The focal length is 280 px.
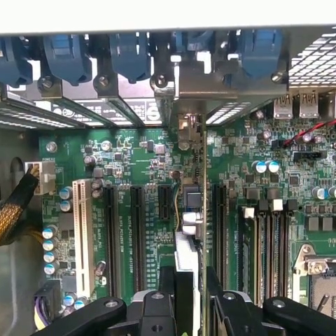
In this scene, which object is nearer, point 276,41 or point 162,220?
point 276,41

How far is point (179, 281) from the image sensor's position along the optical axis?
0.118 metres

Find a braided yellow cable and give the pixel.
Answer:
(9,217)

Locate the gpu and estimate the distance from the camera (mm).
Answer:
(189, 209), 163 mm

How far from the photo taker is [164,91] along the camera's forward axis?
98 mm

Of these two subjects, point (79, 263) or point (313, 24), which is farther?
point (79, 263)

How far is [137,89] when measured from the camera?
10.1cm

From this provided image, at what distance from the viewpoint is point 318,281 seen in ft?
0.684

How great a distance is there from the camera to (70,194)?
20.3 centimetres

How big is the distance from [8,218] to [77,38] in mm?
105

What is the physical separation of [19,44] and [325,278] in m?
0.241

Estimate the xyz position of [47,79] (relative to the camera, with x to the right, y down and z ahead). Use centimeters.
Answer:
(-4.2, -3.1, 9.7)

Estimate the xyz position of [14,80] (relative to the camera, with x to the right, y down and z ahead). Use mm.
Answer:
(-50, -29, 90)

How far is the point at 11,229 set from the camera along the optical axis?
0.146 meters

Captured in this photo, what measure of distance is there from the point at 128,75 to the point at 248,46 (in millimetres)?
39

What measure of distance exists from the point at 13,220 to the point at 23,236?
0.192 ft

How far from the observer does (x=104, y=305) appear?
3.66 inches

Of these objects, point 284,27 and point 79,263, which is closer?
point 284,27

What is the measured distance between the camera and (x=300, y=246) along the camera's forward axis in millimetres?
209
